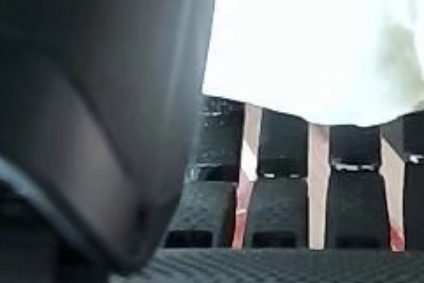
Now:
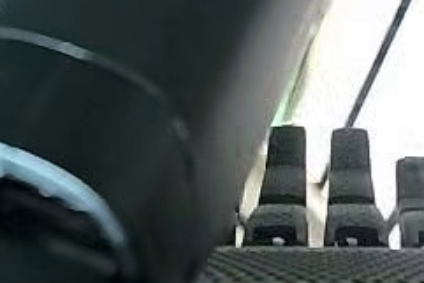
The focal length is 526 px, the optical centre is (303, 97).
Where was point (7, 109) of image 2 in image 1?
on the gripper
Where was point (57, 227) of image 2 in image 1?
on the gripper
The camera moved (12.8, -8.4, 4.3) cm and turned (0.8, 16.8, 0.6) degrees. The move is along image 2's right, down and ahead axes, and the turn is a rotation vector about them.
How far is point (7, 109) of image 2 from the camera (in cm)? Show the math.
In image 1: it moves with the camera, so can't triangulate
Depth ≈ 5.0 cm
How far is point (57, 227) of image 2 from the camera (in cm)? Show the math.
In image 1: it moves with the camera, so can't triangulate
Depth ≈ 5.4 cm
